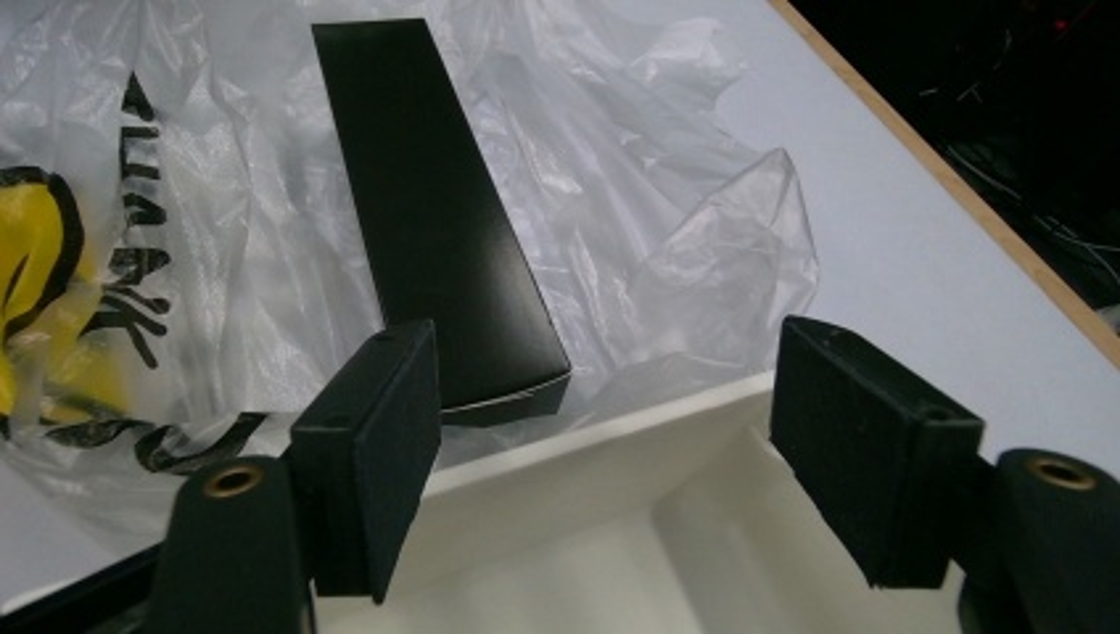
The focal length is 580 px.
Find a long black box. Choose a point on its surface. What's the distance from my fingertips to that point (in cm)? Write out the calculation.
Where the fingertips would meet: at (604, 350), depth ≈ 11.2 cm
Long black box: at (437, 225), depth ≈ 18.9 cm
Ahead = object depth - fingertip depth = 18.9 - 11.2 = 7.7 cm
Right of the fingertips ≈ -4.9 cm
Down from the fingertips ≈ -3.6 cm
Distance = √(ahead² + right² + down²) = √(7.7² + (-4.9)² + (-3.6)²) = 9.8 cm
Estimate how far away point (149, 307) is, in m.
0.189
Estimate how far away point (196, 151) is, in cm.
20.2
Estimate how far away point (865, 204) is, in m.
0.333
